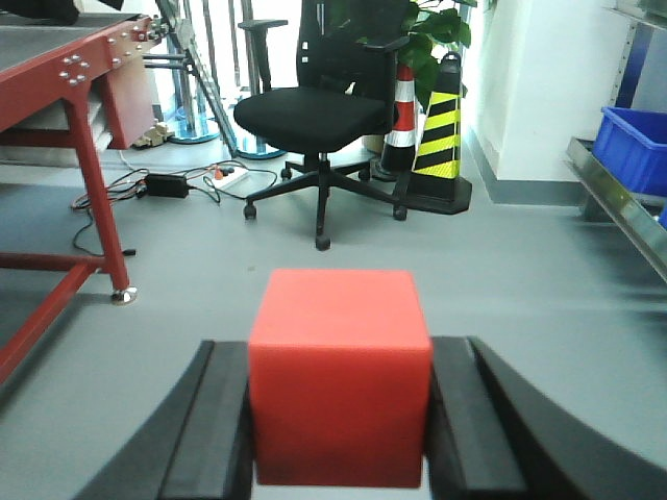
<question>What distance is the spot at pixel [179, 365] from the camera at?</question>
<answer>1.43 m</answer>
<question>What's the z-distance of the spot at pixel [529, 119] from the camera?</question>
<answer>2.04 m</answer>
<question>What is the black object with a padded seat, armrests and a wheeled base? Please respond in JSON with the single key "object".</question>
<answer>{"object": "office chair"}</answer>
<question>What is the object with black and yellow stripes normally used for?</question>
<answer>Warning people of hazards</answer>
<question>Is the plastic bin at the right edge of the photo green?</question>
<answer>No, the plastic bin at the right edge is blue.</answer>
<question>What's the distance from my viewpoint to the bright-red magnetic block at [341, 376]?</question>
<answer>0.09 m</answer>
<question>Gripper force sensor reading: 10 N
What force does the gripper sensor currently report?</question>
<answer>10 N</answer>
